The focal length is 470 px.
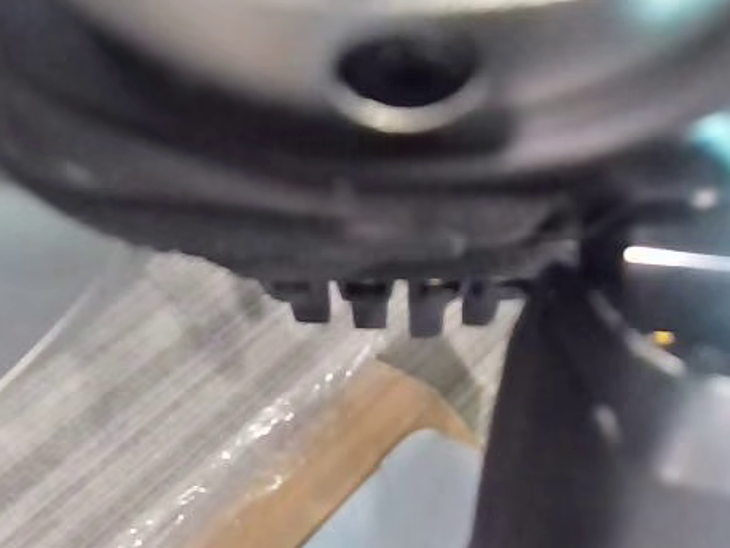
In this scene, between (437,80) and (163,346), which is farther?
(163,346)

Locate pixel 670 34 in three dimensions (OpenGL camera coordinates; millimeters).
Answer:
(26, 20, -43)

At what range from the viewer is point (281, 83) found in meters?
0.047

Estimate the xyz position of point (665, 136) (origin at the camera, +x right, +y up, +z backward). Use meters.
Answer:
(0.028, 0.013, -0.046)

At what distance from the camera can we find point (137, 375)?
589 mm

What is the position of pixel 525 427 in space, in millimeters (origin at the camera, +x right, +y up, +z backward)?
(19, -18, -52)

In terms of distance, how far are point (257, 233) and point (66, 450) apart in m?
0.655

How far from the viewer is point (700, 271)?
0.148 feet

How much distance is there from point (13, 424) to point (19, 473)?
65 millimetres

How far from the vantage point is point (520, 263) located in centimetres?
5.6

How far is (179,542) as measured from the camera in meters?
0.583

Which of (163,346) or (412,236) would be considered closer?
(412,236)

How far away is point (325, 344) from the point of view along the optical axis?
67.6 cm

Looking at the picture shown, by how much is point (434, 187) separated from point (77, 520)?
718mm

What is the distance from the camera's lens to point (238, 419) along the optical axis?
64.2 cm

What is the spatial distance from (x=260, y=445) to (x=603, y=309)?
0.639 m

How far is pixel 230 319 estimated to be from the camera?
0.621 m

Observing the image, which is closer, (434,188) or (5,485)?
(434,188)

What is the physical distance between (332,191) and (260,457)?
0.628 meters

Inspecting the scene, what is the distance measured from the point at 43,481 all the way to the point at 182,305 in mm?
266

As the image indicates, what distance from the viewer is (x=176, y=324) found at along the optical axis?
0.598 metres
